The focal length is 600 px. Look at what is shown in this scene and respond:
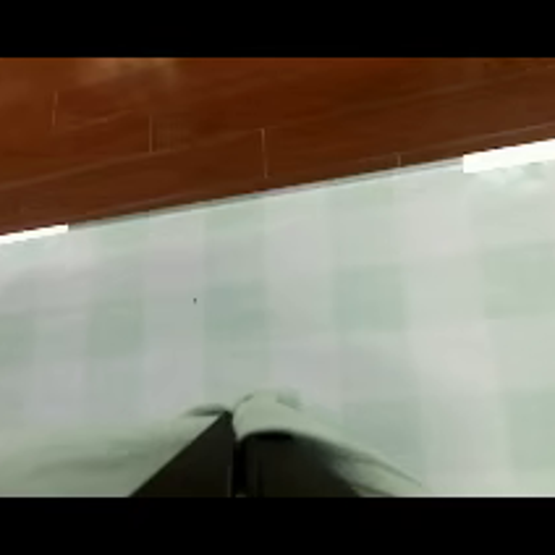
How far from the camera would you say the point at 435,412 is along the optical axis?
0.304 meters

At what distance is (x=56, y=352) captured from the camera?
370 mm

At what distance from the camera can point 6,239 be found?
41.5 centimetres

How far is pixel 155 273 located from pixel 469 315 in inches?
7.36

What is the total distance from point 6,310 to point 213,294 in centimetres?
14.7

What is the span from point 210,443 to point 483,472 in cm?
18.0

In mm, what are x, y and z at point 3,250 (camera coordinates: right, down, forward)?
(-192, -20, 412)

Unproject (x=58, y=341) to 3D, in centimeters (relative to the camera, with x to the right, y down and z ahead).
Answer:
(-13.9, 4.1, 37.3)

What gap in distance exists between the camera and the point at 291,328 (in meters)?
0.340

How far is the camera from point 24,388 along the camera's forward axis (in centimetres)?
36.5

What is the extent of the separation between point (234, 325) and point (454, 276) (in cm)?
12.5

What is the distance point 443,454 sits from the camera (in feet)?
0.968

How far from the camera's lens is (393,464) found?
0.983 feet

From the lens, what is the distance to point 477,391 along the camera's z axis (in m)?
0.304

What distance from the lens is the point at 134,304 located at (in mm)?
371

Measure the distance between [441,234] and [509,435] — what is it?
0.373 ft

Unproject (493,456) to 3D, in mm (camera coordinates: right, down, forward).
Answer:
(103, 86, 290)

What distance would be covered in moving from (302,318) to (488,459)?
11.9 centimetres
